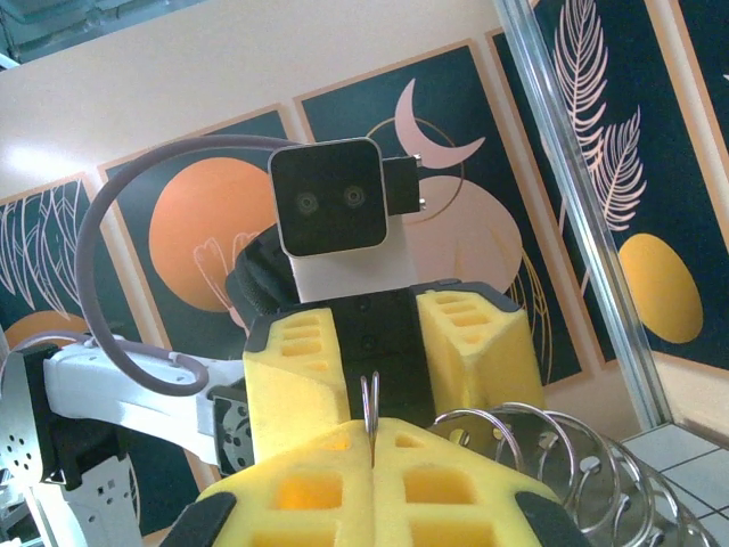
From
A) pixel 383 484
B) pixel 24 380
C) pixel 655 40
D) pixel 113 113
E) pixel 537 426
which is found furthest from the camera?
pixel 113 113

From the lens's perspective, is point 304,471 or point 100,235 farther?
point 100,235

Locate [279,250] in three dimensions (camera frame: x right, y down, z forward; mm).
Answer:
(-47, -16, 250)

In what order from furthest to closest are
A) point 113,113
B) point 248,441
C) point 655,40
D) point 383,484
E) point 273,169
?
point 113,113 → point 655,40 → point 248,441 → point 273,169 → point 383,484

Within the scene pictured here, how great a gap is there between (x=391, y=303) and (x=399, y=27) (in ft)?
2.431

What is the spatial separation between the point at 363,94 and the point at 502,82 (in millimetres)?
244

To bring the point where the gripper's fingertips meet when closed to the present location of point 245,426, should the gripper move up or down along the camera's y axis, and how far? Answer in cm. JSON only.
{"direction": "down", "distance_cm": 5.7}

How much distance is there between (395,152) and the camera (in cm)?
77.6

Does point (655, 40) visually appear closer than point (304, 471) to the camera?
No

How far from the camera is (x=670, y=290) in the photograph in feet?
2.174

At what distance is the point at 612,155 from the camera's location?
68.3 centimetres

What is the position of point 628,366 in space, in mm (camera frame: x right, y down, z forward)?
(464, 155, 785)

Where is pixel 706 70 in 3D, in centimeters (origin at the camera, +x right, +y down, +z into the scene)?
(37.4, -22.7, 48.7)

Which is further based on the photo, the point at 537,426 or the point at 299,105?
the point at 299,105

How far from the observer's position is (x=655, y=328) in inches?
28.73

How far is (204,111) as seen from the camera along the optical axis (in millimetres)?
754

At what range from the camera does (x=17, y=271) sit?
751mm

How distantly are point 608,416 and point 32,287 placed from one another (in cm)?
102.5

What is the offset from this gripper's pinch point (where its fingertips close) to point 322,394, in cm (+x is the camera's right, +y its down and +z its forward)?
(-1.1, -0.9, 0.6)

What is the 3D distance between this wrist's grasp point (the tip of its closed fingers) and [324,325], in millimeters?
53

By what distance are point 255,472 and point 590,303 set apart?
2.748ft

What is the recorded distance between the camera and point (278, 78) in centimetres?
76.0

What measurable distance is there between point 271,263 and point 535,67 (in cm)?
70.5

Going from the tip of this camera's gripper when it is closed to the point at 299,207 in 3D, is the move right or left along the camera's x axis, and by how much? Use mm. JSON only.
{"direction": "left", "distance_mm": 27}

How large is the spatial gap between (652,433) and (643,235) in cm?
32.4

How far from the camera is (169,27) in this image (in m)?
0.745

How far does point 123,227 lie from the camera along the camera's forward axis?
754mm
